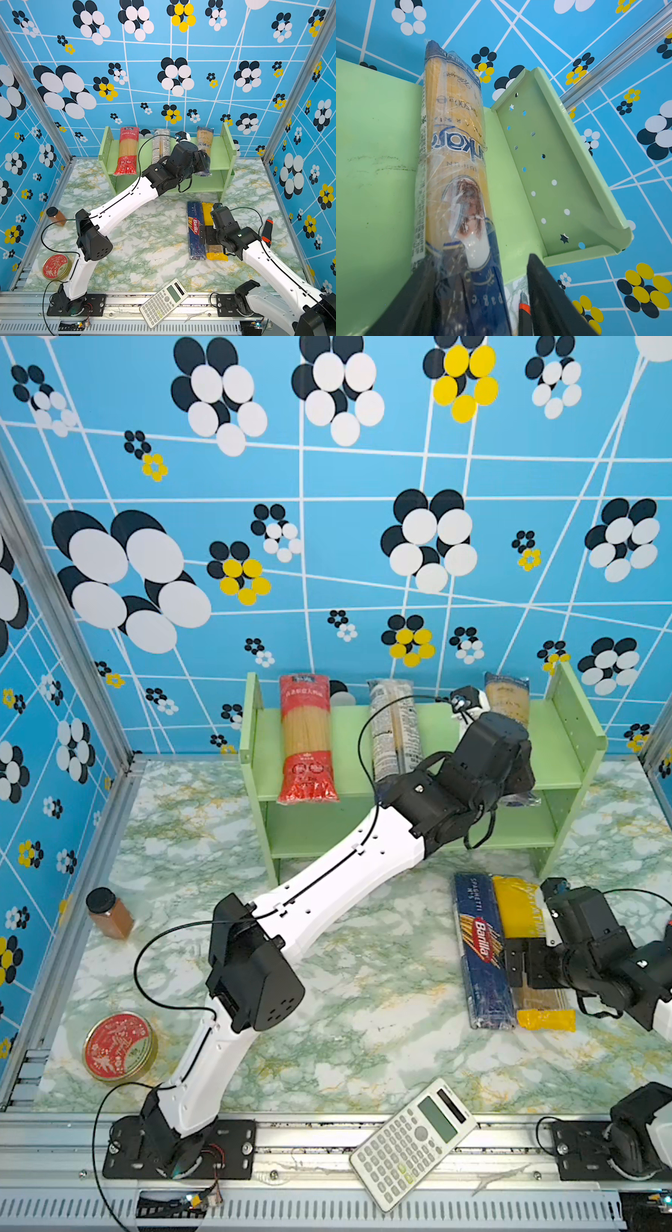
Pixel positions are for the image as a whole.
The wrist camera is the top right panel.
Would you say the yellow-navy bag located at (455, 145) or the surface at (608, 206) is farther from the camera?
surface at (608, 206)

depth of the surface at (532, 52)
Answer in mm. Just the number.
419

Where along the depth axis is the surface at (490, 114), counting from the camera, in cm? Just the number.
26.7

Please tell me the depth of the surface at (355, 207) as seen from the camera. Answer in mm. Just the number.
110

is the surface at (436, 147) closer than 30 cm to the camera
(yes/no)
yes

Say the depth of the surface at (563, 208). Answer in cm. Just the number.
20.5

